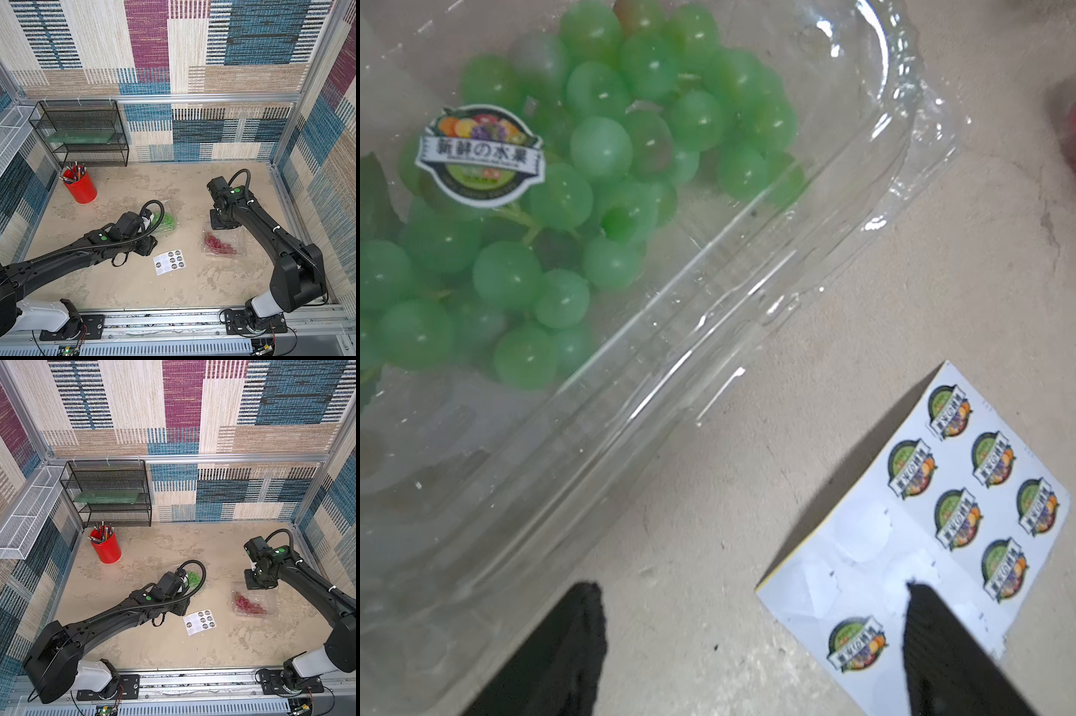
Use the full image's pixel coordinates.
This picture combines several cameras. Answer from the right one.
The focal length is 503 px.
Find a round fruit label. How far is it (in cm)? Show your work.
Location: (479, 154)
Endpoints: (442, 115), (522, 194)
Size in pixels = √((522 − 442)² + (194 − 115)²) = 112 px
Actual size ≈ 2.3 cm
Distance = focal length × actual size / size in pixels = 503 × 2.3 / 112 = 10.3 cm
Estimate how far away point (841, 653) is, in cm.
18.3
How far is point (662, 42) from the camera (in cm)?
15.6
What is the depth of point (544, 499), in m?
0.176
